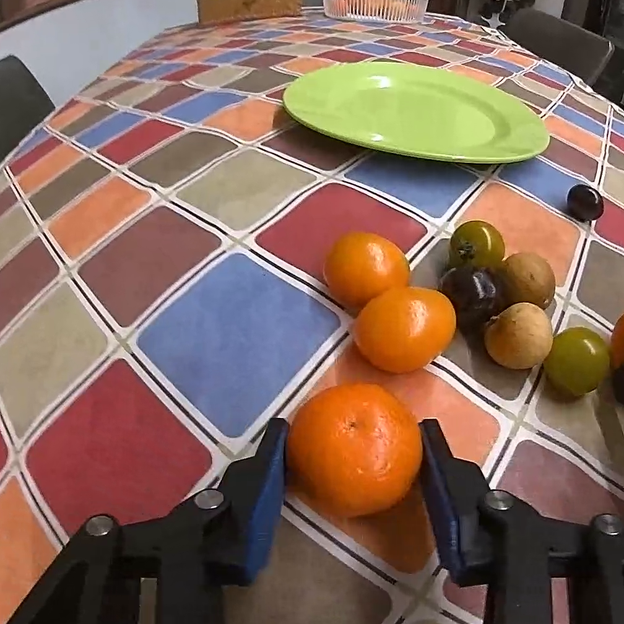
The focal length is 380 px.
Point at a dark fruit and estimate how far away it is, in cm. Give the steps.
Pixel: (475, 295)
Endpoints: (459, 266), (486, 321)
Span in the image = sqrt((486 - 459)**2 + (321 - 266)**2) = 61 px
Physical span ~ 2.5 cm
Distance = focal length * physical span / span in the image = 380 * 2.5 / 61 = 15.6 cm
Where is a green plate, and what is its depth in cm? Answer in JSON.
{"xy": [400, 108], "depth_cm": 28.5}
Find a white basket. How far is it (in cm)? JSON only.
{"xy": [386, 5], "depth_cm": 61.2}
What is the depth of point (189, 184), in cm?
21.7
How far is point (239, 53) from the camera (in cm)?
43.3
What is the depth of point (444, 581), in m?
0.101
